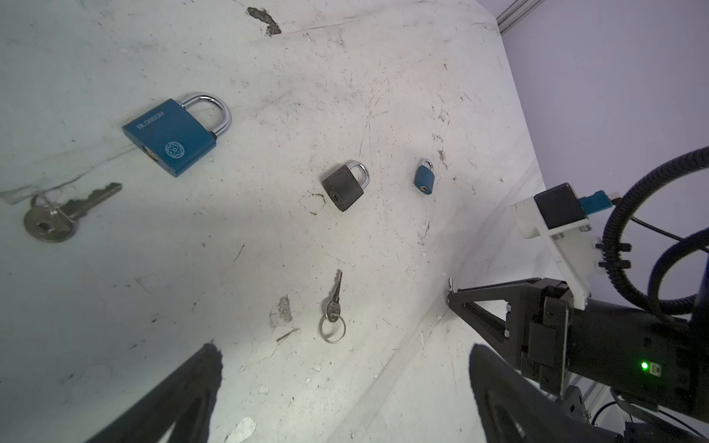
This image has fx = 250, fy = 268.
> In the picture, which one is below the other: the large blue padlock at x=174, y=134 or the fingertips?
the fingertips
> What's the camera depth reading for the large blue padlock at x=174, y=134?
16.0 centimeters
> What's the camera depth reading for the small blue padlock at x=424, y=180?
29.7 centimeters
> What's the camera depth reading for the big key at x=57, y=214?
13.3 centimeters
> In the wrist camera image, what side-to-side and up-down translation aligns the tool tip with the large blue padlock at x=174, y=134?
left: 10.9 centimeters; up: 6.1 centimeters
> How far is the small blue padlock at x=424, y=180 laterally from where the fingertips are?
right: 9.4 centimeters
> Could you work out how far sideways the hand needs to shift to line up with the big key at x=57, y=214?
left: 15.4 centimeters
